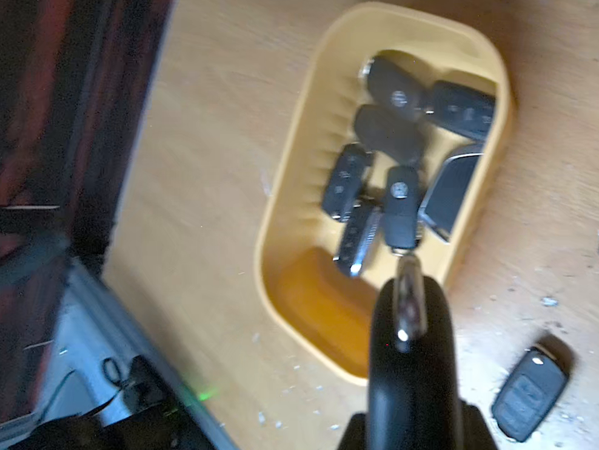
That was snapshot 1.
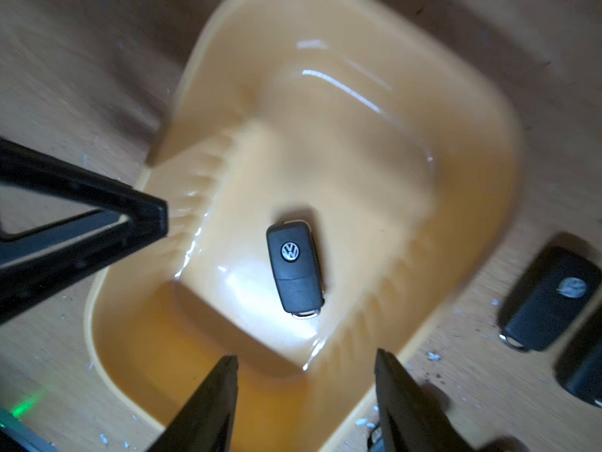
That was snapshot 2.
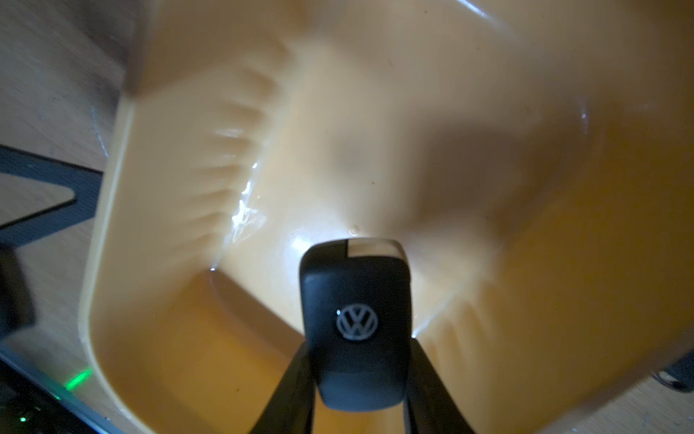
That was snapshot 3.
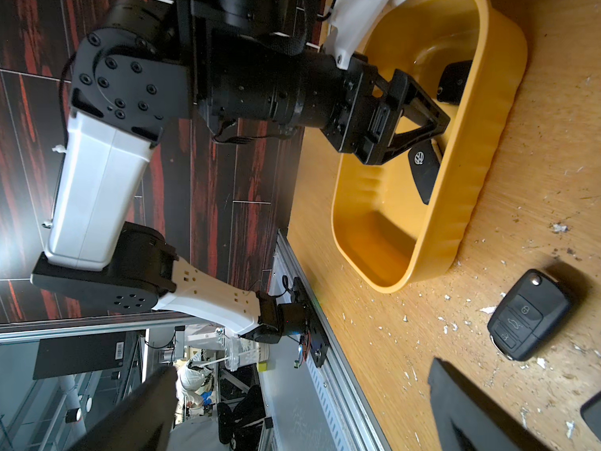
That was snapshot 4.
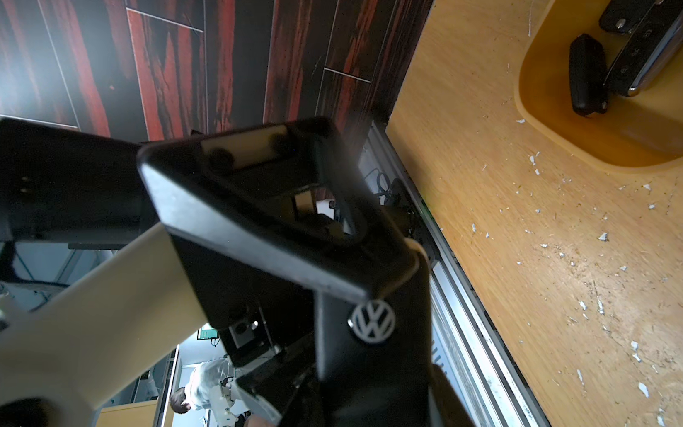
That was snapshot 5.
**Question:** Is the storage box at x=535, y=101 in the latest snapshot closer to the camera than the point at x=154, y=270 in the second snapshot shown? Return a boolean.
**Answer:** False

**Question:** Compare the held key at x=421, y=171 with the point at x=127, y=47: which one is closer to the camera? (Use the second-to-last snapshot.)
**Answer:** point at x=127, y=47

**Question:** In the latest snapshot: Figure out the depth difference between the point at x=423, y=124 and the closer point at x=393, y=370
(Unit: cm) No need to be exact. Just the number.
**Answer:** 42

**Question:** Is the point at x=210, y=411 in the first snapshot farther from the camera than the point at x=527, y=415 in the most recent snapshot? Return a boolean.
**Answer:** True

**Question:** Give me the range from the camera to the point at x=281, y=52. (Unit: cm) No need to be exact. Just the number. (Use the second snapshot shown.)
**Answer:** 15

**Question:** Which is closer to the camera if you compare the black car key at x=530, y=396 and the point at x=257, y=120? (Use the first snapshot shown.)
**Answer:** black car key at x=530, y=396

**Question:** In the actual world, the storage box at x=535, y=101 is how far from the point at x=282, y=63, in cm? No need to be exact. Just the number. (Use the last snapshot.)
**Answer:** 50

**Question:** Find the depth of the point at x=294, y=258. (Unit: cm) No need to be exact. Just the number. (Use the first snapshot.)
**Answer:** 38

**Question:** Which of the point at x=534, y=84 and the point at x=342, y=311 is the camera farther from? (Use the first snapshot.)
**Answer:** point at x=342, y=311

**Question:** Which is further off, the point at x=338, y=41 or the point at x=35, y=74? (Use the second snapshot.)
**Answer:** point at x=35, y=74

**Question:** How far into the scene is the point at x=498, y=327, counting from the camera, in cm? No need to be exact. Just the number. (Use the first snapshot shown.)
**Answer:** 28

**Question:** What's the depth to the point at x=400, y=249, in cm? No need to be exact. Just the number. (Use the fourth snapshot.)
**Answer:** 33

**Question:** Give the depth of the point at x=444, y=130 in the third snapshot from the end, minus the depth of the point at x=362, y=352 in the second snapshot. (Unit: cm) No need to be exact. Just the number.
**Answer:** -6

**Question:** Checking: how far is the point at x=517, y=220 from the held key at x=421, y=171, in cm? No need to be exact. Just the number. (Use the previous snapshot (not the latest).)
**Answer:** 9

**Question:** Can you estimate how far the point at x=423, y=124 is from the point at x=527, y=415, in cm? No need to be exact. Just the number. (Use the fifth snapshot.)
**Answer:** 42

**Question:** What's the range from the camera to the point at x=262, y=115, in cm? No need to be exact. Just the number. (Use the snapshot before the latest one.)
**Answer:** 21

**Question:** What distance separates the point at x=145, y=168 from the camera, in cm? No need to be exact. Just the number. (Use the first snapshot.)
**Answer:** 61

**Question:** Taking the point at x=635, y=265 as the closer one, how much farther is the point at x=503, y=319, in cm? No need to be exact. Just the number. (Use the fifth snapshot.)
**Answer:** 11

